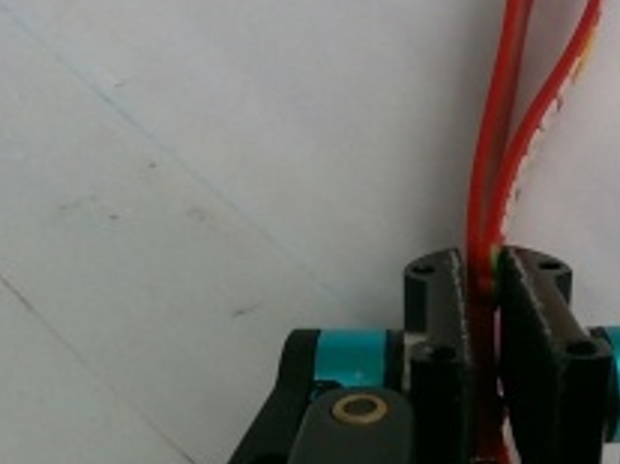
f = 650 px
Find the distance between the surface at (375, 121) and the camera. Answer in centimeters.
About 12.1 cm.
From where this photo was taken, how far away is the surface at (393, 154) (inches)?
About 4.7 in.
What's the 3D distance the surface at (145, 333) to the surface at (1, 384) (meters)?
About 0.025 m.
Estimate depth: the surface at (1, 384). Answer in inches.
About 4.5 in.
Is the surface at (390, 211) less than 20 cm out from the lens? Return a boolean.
True
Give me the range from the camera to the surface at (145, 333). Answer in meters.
About 0.115 m.
